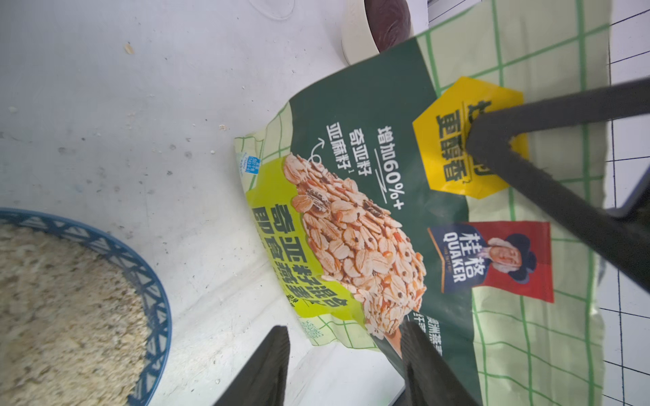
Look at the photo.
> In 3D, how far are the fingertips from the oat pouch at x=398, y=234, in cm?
Straight-line range from the fingertips to the oat pouch at x=398, y=234: 5.0 cm.
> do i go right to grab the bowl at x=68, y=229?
No.
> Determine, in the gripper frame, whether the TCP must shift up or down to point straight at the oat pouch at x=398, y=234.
In the gripper's frame, pointing straight at the oat pouch at x=398, y=234 requires the gripper to move up.
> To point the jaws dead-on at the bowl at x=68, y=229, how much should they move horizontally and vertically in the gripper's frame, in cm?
To center the bowl at x=68, y=229 on the tool axis, the gripper moves 11.1 cm to the left and 3.6 cm up.
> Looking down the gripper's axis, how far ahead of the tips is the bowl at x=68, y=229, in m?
Measured along the approach axis, the fingertips are short of the bowl at x=68, y=229 by 0.018 m.
